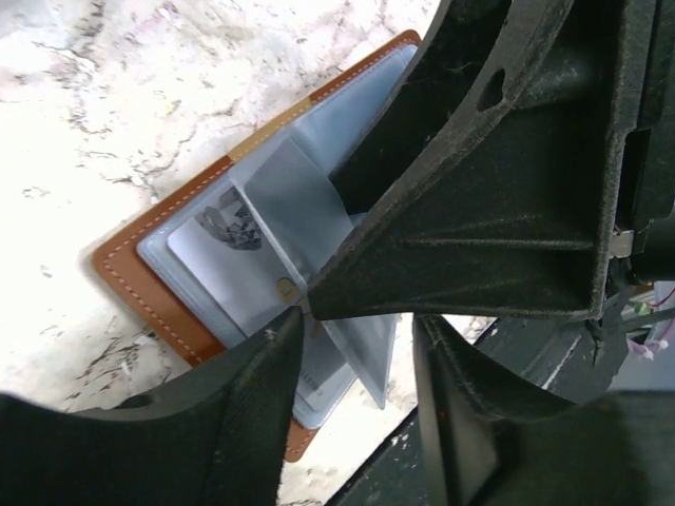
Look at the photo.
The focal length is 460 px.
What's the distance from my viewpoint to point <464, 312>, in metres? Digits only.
0.127
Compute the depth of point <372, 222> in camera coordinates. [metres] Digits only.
0.121
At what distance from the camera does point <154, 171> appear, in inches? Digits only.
6.2
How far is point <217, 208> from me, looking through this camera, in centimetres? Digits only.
15.5
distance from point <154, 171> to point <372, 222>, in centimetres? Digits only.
8.0
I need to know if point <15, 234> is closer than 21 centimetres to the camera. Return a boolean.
true
